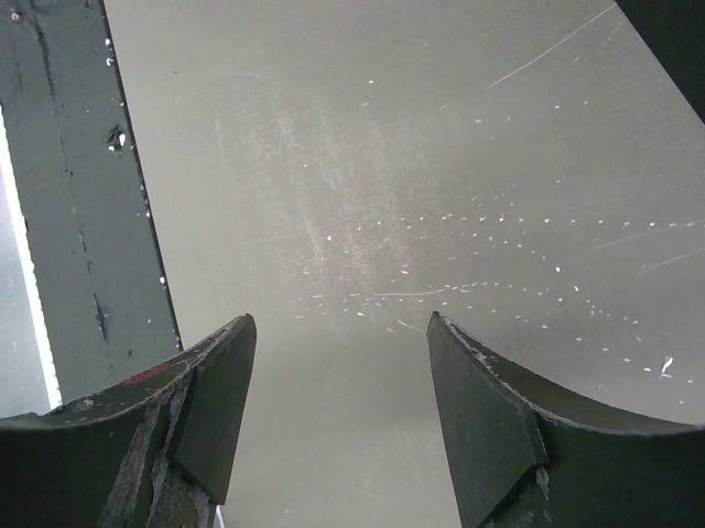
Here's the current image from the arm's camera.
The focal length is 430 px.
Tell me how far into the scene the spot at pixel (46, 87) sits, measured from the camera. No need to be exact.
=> 358 millimetres.
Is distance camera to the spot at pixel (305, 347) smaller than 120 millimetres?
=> No.
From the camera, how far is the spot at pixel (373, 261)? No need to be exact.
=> 294 millimetres.
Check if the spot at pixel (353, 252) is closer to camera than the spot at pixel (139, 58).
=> Yes.
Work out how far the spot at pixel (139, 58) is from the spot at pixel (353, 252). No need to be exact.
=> 237 millimetres.
